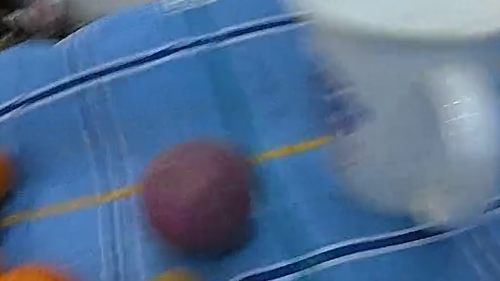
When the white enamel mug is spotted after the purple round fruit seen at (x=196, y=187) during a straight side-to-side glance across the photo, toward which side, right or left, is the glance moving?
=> Right
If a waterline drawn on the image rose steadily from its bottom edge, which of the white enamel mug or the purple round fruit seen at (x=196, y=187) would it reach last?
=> The white enamel mug
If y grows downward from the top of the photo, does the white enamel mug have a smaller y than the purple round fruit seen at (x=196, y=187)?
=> Yes
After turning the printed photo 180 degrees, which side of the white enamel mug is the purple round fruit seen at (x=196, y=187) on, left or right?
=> Right
